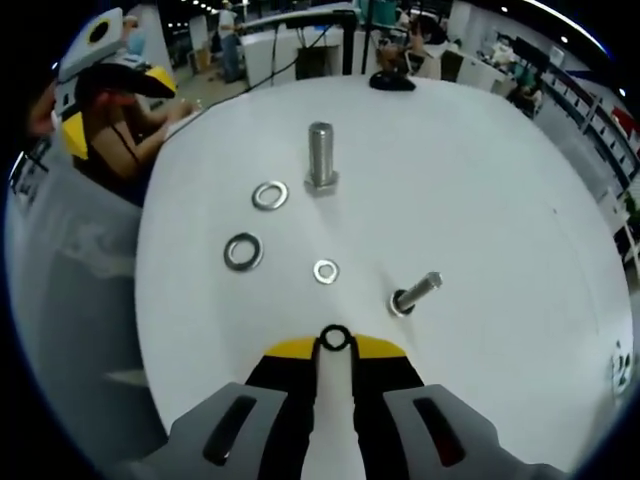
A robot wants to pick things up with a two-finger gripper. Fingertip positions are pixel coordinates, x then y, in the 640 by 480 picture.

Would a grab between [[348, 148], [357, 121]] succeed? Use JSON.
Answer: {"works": false, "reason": "misses"}

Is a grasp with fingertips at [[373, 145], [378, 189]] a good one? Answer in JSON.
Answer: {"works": false, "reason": "misses"}

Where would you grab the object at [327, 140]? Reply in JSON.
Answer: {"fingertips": [[293, 151], [352, 162]]}

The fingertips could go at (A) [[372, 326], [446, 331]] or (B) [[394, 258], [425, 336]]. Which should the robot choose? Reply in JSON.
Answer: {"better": "B", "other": "misses"}

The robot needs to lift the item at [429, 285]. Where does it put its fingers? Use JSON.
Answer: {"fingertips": [[410, 279], [416, 311]]}

